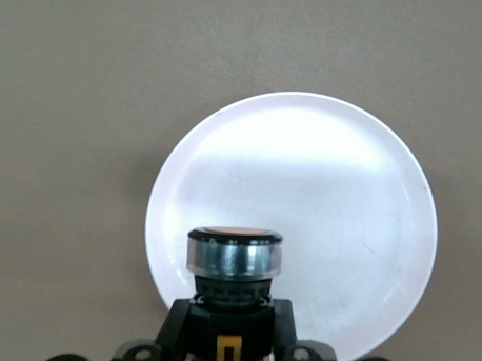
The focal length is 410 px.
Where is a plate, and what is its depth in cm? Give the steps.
Position in the image: (302, 165)
Endpoints: (160, 171), (433, 261)
Size in the image = sqrt((433 - 160)**2 + (261 - 171)**2) = 287 px
Real size ~ 18.2 cm
Distance from the camera = focal length * real size / size in the image = 410 * 18.2 / 287 = 26.0 cm
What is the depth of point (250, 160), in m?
0.263
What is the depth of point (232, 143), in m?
0.261
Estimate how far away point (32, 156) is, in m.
0.278
